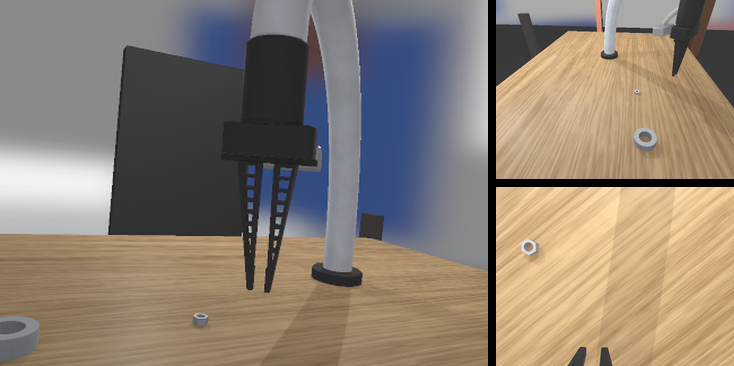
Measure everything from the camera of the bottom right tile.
The depth of the nut @ (x=525, y=245) is 176 mm.
The camera depth at pixel (x=688, y=313) is 201 mm.
Pixel (x=704, y=208) is at a depth of 189 mm.
The estimated depth of pixel (x=712, y=212) from the camera is 190 mm.
The distance between the lens and pixel (x=581, y=230) is 183 mm.
